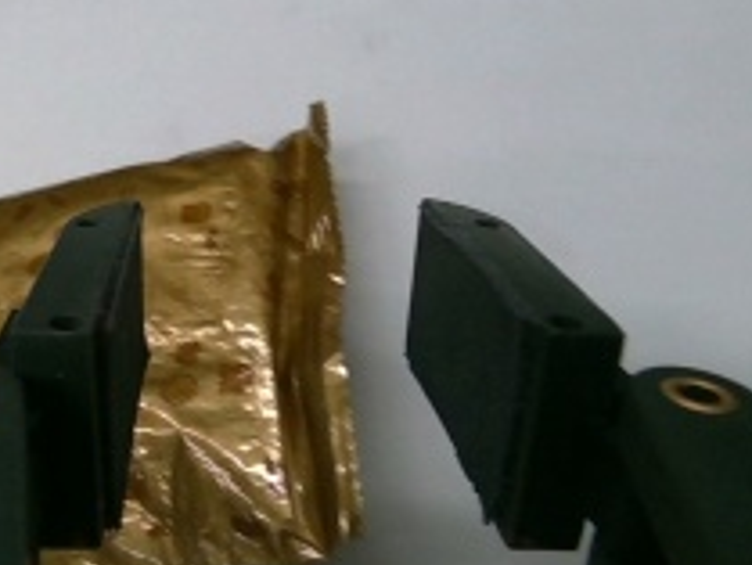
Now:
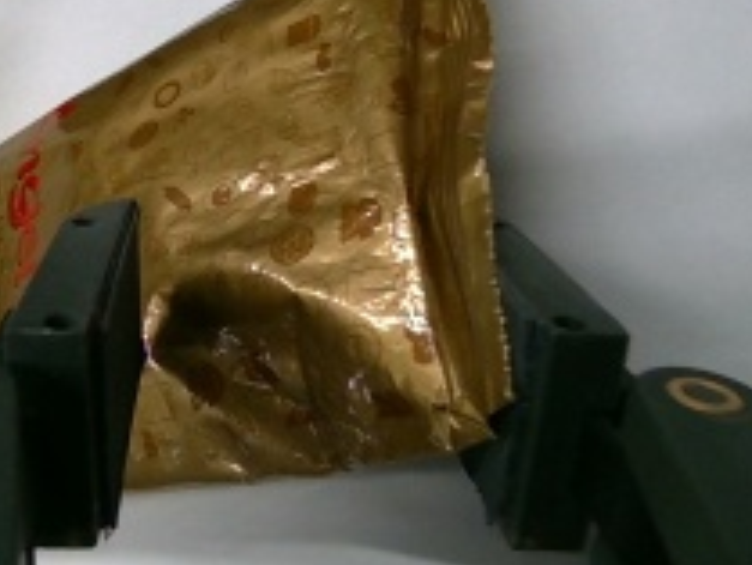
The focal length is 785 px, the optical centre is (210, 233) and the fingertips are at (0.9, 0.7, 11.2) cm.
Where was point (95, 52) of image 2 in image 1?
out of view
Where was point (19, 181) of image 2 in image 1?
out of view
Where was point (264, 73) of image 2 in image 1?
[158, 239]
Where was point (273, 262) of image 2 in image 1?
[161, 401]
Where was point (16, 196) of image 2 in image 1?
out of view
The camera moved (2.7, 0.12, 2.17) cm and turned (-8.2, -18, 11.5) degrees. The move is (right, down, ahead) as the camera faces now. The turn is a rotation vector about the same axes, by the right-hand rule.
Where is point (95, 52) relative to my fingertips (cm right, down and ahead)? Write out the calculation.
Match in image 1: out of view, so can't triangulate
Depth ≈ 21.7 cm
Right of the camera = (x − centre x) × depth ÷ focal length = (95 − 210) × 21.7 ÷ 785 = -3.2 cm
Down from the camera = (y − centre y) × depth ÷ focal length = (52 − 233) × 21.7 ÷ 785 = -5.0 cm
Offset = (right, down, depth) − fingertips = (-3.2, -5.0, 21.7) − (0.9, 0.7, 11.2) = (-4.1, -5.7, 10.5) cm
Between the fingers? no
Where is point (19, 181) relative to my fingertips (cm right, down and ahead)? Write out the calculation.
Match in image 1: out of view, so can't triangulate
Depth ≈ 15.3 cm
Right of the camera = (x − centre x) × depth ÷ focal length = (19 − 210) × 15.3 ÷ 785 = -3.7 cm
Down from the camera = (y − centre y) × depth ÷ focal length = (181 − 233) × 15.3 ÷ 785 = -1.0 cm
Offset = (right, down, depth) − fingertips = (-3.7, -1.0, 15.3) − (0.9, 0.7, 11.2) = (-4.6, -1.7, 4.1) cm
Between the fingers? no
